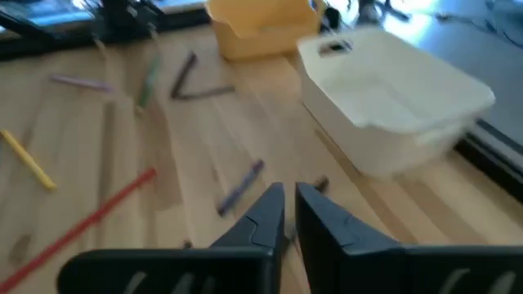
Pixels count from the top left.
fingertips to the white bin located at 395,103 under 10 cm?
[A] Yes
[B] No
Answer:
[B] No
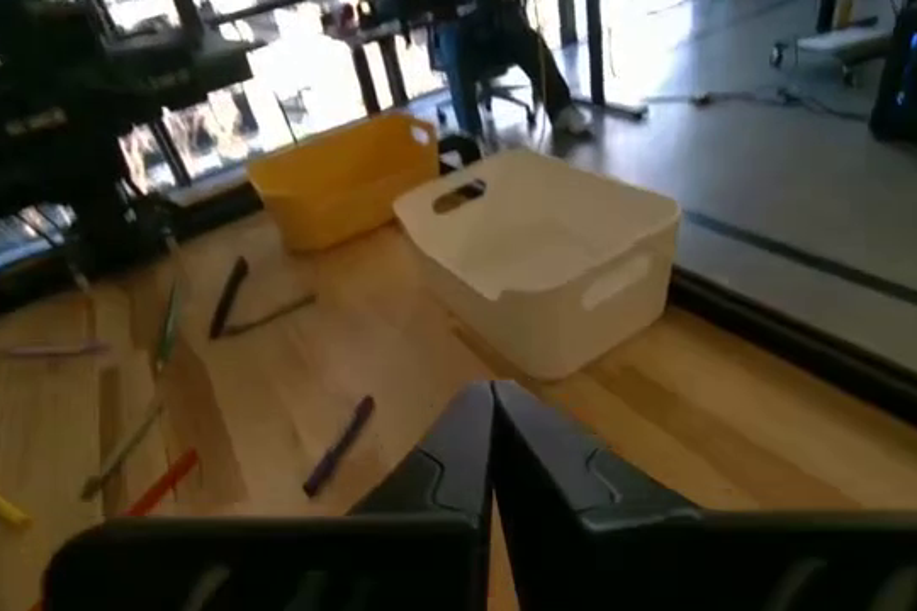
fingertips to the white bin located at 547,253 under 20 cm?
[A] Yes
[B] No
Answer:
[B] No
